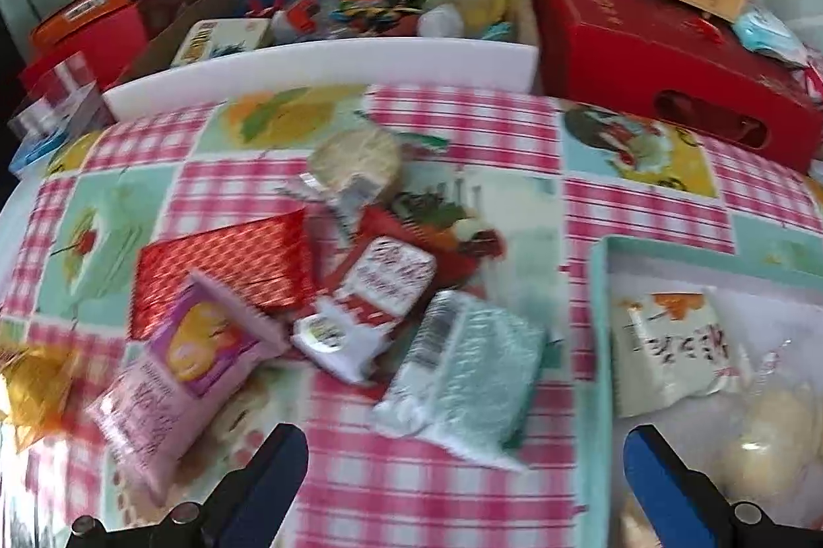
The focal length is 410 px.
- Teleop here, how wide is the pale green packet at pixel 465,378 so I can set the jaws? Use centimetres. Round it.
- 5 cm
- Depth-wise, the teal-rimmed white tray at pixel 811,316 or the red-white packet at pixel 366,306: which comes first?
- the red-white packet
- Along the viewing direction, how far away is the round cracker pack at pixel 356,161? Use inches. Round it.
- 8 in
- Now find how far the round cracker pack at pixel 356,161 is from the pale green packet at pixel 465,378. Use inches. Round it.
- 5 in
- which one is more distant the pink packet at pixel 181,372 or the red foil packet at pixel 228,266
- the red foil packet
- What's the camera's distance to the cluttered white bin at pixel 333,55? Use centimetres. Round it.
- 24 cm
